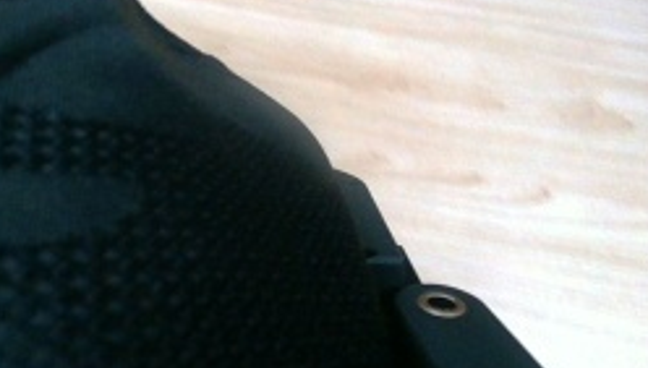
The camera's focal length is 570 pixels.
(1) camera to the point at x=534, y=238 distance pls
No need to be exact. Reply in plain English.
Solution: The depth is 276 millimetres.
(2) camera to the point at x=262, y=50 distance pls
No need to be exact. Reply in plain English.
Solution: The depth is 347 millimetres.
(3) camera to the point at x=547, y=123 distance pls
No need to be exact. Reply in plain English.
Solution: The depth is 328 millimetres.
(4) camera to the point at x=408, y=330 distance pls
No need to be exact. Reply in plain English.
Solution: The depth is 79 millimetres.
